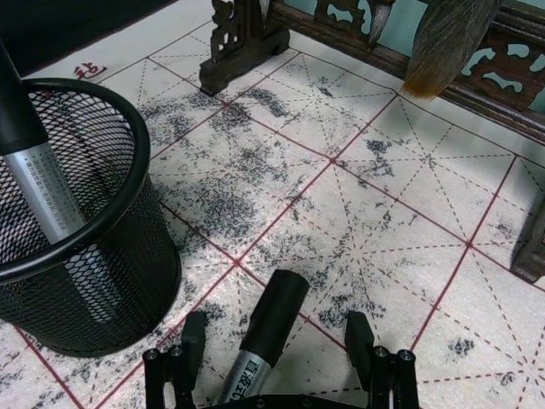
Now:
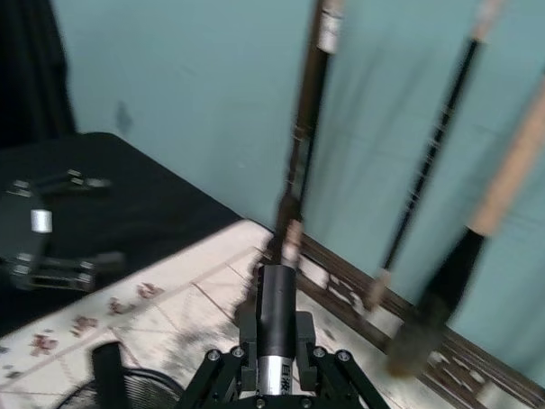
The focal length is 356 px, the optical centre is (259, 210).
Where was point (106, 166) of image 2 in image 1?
out of view
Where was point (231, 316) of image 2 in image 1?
[198, 86]
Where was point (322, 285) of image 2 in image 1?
[313, 5]
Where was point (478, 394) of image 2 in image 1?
[533, 90]
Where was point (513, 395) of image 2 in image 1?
out of view
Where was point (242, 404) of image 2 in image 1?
on the gripper
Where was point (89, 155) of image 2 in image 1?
out of view
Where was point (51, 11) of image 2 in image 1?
out of view
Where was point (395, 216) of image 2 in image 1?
out of view
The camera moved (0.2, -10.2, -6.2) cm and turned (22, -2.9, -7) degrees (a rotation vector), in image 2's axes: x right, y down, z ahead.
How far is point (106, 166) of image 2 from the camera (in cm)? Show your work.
Same point in image 1: out of view, so can't triangulate
Depth by eye ≈ 61.3 cm
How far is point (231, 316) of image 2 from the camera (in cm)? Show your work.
Same point in image 1: (198, 86)
Lens distortion: small
With the camera's turn undone = (198, 86) rotated by (-22, 2.9, 7) degrees = (226, 222)
Shift in y = 222 - 316 = -94 px
Pixels from centre = 222 - 210 = 12 px
Depth = (focal length * move down - pixels from centre * move ahead) / shift = (356 * (-10.2) - 12 * (-6.2)) / (-94) = (-3631.2 - (-74.4)) / (-94) = -3556.8 / (-94) = 37.8 cm
